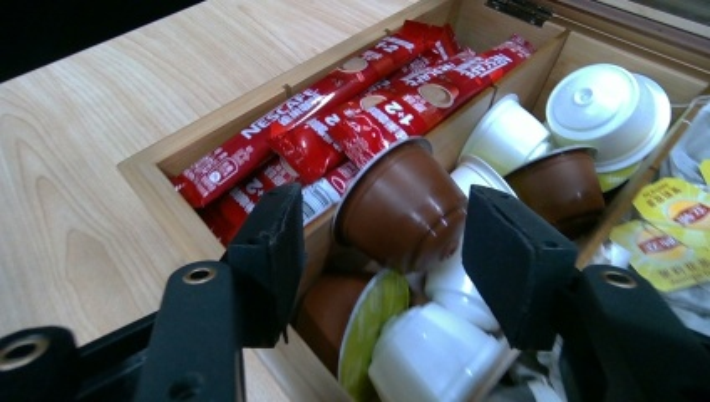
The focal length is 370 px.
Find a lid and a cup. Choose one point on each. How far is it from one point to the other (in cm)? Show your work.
Lid: pixel (593, 99), depth ≈ 16.2 cm
Cup: pixel (401, 213), depth ≈ 12.2 cm
Difference in the image plane ≈ 10.4 cm
Depth difference = 16.2 − 12.2 = 4.0 cm
Distance = √(difference in the image plane² + depth difference²) = √(10.4² + 4.0²) = 11.1 cm
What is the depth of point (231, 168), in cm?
14.7
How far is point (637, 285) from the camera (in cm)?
6.3
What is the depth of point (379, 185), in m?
0.124
